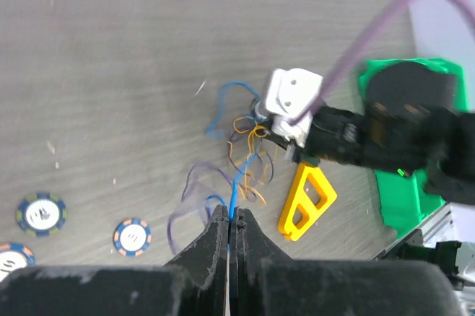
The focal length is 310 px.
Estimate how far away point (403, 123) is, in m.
0.248
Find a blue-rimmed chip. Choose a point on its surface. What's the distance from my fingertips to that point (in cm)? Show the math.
Where the fingertips would meet: pixel (232, 211), depth ≈ 14.9 cm
Blue-rimmed chip: pixel (40, 211), depth ≈ 28.8 cm
Ahead = object depth - fingertip depth = 28.8 - 14.9 = 13.9 cm
Right of the fingertips ≈ -18.2 cm
Down from the fingertips ≈ 1.8 cm
Distance = √(ahead² + right² + down²) = √(13.9² + (-18.2)² + 1.8²) = 23.0 cm
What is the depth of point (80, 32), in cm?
31.7
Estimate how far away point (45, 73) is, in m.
0.296
